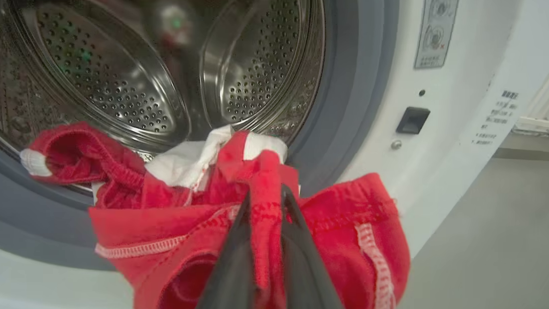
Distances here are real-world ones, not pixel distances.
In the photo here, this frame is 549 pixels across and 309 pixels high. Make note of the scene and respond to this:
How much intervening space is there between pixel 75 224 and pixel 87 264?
0.120ft

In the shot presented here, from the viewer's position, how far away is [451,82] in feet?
0.601

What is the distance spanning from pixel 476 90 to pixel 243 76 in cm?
39.2

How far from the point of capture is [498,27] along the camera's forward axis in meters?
0.153

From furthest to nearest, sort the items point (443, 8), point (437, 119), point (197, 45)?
point (197, 45)
point (437, 119)
point (443, 8)

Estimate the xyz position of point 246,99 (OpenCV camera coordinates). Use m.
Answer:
(-0.059, -0.115, 0.517)

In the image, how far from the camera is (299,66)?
51.0 cm

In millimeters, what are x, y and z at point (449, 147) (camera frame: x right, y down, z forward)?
(145, -5, 204)

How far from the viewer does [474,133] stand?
0.196 metres

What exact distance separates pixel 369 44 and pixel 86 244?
10.48 inches

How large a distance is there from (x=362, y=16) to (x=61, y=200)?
0.282 meters

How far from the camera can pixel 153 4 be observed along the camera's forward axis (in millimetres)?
375

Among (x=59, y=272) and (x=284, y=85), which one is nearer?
(x=59, y=272)

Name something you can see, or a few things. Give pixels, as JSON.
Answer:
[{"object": "steel drum", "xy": [112, 92]}]

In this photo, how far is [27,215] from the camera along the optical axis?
0.182 meters

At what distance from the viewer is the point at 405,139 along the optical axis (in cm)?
20.8

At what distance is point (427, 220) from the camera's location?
257 millimetres

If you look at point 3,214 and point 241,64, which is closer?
point 3,214
